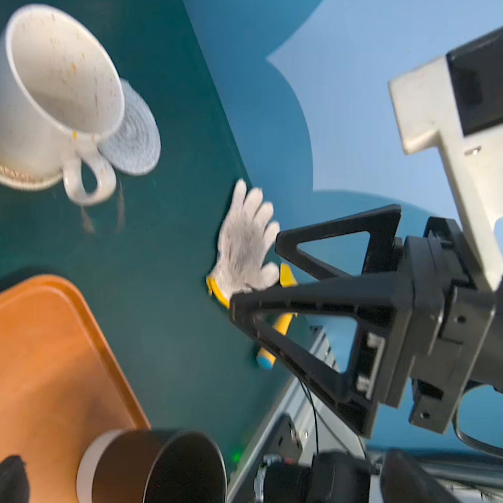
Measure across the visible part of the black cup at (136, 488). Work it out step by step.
Actual size ≈ 12.3 cm
Edges: (77, 488), (225, 488)
Size in the image = 225 - 77 = 148 px
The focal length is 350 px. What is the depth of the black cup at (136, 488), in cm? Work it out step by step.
Depth = focal length * actual size / size in the image = 350 * 12.3 / 148 = 29.1 cm
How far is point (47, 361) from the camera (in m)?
0.30
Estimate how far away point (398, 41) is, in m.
0.46
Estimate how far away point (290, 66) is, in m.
0.54
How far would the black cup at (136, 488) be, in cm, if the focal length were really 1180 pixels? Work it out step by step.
Depth = focal length * actual size / size in the image = 1180 * 12.3 / 148 = 98.1 cm
